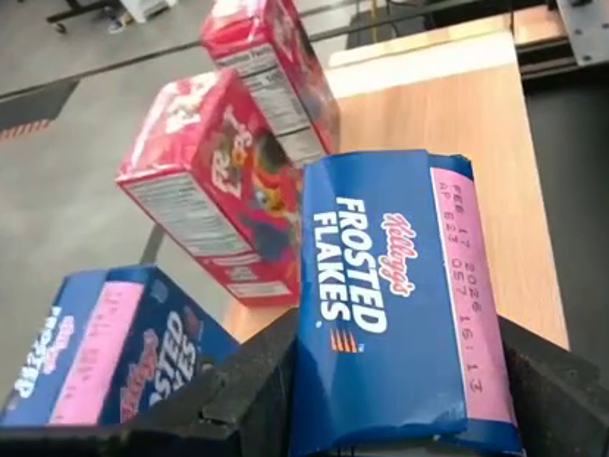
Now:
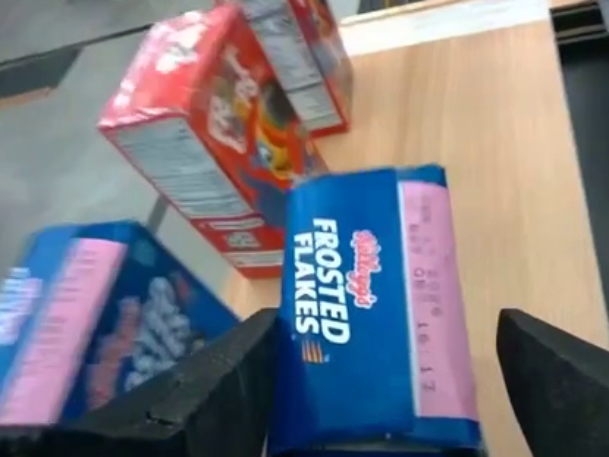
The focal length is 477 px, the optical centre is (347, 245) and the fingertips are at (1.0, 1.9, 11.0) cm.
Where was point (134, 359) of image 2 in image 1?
[155, 382]
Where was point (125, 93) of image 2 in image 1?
[139, 151]
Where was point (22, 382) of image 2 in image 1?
[68, 404]
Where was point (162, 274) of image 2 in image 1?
[175, 308]
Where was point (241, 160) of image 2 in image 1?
[239, 204]
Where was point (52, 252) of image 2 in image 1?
[84, 293]
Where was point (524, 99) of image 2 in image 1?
[495, 137]
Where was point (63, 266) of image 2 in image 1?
[96, 306]
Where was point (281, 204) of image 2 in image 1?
[276, 241]
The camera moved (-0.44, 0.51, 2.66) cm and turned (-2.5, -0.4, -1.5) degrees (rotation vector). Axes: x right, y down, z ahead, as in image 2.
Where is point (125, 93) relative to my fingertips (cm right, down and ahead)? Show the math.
Match in image 1: (139, 151)
Lens distortion: small
Without the rotation = (139, 151) rotated by (2.5, 0.4, 1.5) degrees = (144, 124)
Disparity in y = 124 - 93 = 31 px
Pixels from centre = 124 - 245 = -121 px
Depth = (focal length * move down - pixels from centre * move ahead) / disparity = (477 * 0.51 - (-121) * 2.66) / 31 = (243.27 - (-321.86)) / 31 = 565.13 / 31 = 18.2 cm
Right of the camera = (x - centre x) * depth / focal length = (125 - 347) * 18.2 / 477 = -8.5 cm
Down from the camera = (y - centre y) * depth / focal length = (93 - 245) * 18.2 / 477 = -5.8 cm
From the fingertips = (right, down, depth) - fingertips = (-8.5, -5.8, 18.2) - (1.0, 1.9, 11.0) = (-9.5, -7.7, 7.2) cm
Between the fingers? no
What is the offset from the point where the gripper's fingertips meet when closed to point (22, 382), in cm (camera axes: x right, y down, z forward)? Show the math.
Match in image 1: (68, 404)
Lens distortion: small
Without the rotation = (68, 404) rotated by (2.5, 0.4, 1.5) degrees = (72, 373)
Disparity in x = 72 - 22 = 50 px
Pixels from centre = 72 - 347 = -275 px
Depth = (focal length * move right - pixels from centre * move ahead) / disparity = (477 * (-0.44) - (-275) * 2.66) / 50 = (-209.88 - (-731.5)) / 50 = 521.62 / 50 = 10.4 cm
Right of the camera = (x - centre x) * depth / focal length = (22 - 347) * 10.4 / 477 = -7.1 cm
Down from the camera = (y - centre y) * depth / focal length = (382 - 245) * 10.4 / 477 = 3.0 cm
From the fingertips = (right, down, depth) - fingertips = (-7.1, 3.0, 10.4) - (1.0, 1.9, 11.0) = (-8.1, 1.1, -0.6) cm
Between the fingers? no
